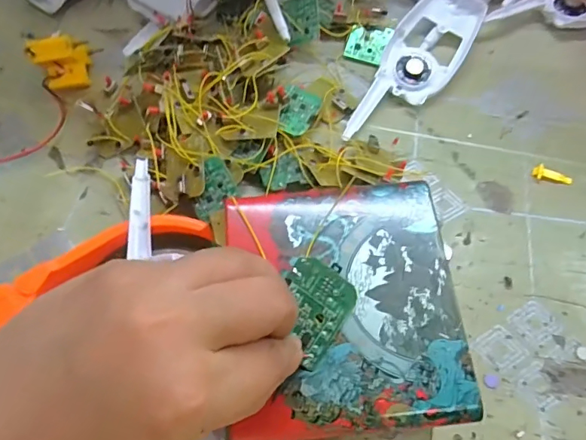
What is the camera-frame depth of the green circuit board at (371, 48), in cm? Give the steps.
Edges: (347, 37), (385, 48)
Actual span across the view ≈ 3.4 cm
Span in the image = √((385 - 347)² + (48 - 37)²) = 40 px
Focal length ≈ 460 px
Depth = focal length × actual span / span in the image = 460 × 3.4 / 40 = 39.1 cm
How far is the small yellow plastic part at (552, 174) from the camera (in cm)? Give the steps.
Edges: (534, 167), (570, 184)
Actual span across the view ≈ 3.0 cm
Span in the image = √((570 - 534)² + (184 - 167)²) = 40 px
Depth = focal length × actual span / span in the image = 460 × 3.0 / 40 = 34.5 cm
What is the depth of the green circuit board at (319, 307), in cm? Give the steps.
Edges: (298, 258), (317, 365)
Actual span across the view ≈ 4.9 cm
Span in the image = √((317 - 298)² + (365 - 258)²) = 109 px
Depth = focal length × actual span / span in the image = 460 × 4.9 / 109 = 20.7 cm
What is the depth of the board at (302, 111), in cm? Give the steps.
Edges: (305, 89), (286, 133)
Actual span across the view ≈ 3.7 cm
Span in the image = √((305 - 286)² + (133 - 89)²) = 48 px
Depth = focal length × actual span / span in the image = 460 × 3.7 / 48 = 35.5 cm
